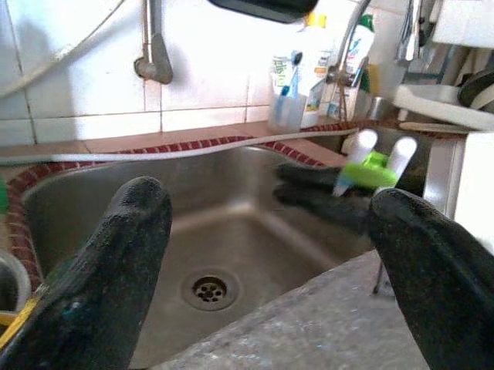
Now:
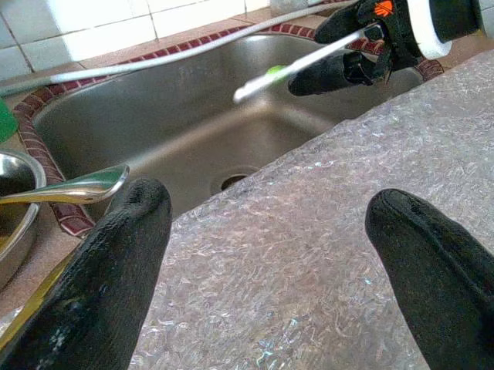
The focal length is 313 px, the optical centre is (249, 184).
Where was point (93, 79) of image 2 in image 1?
[92, 163]
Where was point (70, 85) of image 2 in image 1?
[69, 165]
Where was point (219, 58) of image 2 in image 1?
[214, 161]
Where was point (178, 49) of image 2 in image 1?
[179, 148]
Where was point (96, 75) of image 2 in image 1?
[97, 160]
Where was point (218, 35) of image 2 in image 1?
[218, 141]
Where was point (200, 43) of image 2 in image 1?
[200, 146]
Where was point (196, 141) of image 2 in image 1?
[176, 232]
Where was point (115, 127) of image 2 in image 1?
[100, 209]
